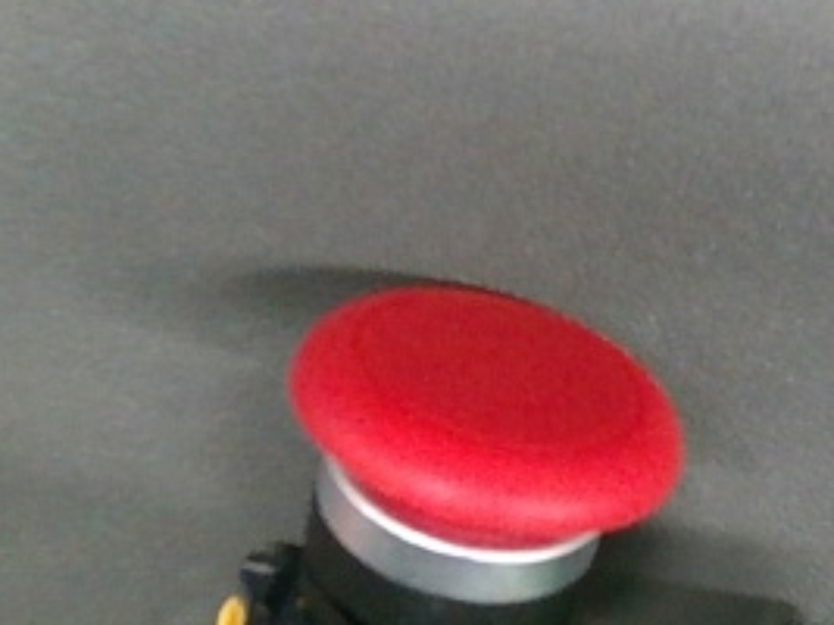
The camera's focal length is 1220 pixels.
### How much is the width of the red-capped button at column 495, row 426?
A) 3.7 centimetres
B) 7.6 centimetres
A) 3.7 centimetres

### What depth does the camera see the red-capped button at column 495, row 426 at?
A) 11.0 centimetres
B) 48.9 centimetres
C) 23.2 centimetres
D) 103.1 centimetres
A) 11.0 centimetres

